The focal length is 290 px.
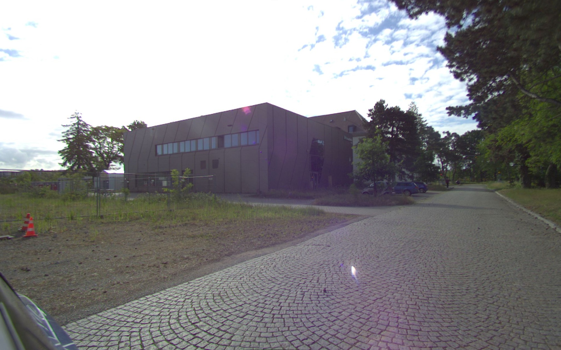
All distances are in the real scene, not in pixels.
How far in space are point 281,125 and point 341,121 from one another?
43043mm

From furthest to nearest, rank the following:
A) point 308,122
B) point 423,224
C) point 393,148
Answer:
point 393,148, point 308,122, point 423,224

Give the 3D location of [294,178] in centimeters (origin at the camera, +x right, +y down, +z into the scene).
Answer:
(230, 49, 3673)

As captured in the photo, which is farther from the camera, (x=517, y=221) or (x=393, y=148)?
(x=393, y=148)

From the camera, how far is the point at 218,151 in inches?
1443

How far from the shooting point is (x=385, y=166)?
22294 millimetres

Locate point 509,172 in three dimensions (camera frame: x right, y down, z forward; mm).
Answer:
(29931, -140, 37343)

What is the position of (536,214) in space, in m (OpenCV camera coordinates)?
(11.11, 1.68, 12.44)

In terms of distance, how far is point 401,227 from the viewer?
9542 millimetres

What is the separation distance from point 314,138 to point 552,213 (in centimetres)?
3137

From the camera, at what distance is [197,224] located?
34.4 feet

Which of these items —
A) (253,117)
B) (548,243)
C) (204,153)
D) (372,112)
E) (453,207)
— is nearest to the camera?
(548,243)

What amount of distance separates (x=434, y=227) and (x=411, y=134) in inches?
2123

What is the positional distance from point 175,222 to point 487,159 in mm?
45684

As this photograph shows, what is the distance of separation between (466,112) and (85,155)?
8672 cm

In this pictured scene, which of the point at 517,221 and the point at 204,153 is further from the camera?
the point at 204,153

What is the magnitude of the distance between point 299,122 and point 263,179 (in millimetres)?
10264

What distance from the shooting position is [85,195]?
93.1ft

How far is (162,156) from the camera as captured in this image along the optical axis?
1704 inches

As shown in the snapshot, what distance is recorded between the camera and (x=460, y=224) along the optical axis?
9.91 meters

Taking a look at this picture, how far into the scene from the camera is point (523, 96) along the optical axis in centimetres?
1463

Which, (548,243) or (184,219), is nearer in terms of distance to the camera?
(548,243)

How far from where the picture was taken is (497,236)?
7850mm
